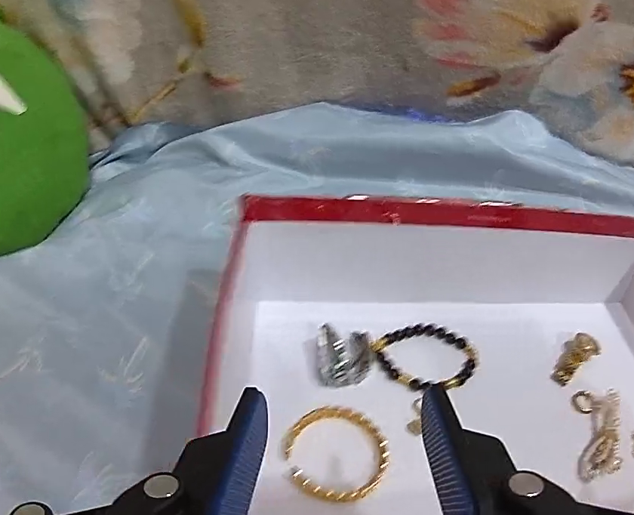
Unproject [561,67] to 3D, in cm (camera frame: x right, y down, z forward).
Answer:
(24.5, -19.6, 39.7)

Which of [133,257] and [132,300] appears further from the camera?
[133,257]

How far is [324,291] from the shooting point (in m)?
0.332

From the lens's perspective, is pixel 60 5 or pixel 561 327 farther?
pixel 60 5

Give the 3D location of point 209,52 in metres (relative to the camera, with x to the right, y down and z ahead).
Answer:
(-0.110, -0.207, 0.430)

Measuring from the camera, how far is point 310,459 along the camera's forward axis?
0.799 feet

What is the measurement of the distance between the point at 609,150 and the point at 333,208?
37.4cm

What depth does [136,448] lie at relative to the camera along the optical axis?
241 mm

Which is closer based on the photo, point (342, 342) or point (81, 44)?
point (342, 342)

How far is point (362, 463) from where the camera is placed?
242 mm

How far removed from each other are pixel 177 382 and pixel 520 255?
0.830 ft

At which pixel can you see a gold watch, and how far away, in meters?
(574, 358), 0.290 meters

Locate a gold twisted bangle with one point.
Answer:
(337, 454)

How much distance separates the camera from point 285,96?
462mm

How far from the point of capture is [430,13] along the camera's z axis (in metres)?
0.380

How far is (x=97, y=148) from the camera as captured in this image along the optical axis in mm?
503

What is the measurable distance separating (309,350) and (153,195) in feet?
0.690

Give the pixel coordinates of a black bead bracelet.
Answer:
[429, 356]

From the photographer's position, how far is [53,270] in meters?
0.345

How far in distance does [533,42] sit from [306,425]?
39.5 cm

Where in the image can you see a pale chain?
(603, 443)
